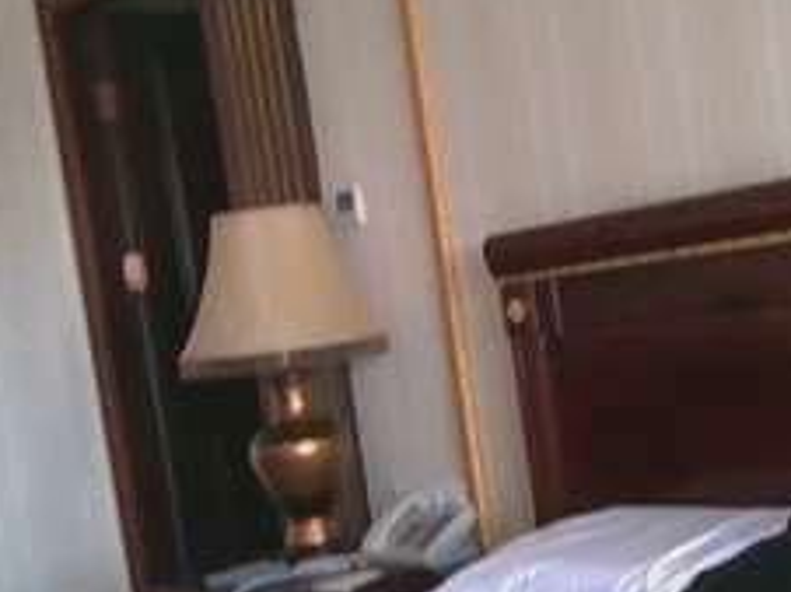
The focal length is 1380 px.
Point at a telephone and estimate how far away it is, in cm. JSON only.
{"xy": [428, 530], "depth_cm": 266.5}
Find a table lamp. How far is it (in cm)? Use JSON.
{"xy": [278, 303], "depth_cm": 276.3}
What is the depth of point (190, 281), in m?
4.03
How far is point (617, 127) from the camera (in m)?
2.45
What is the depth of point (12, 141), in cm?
391.9
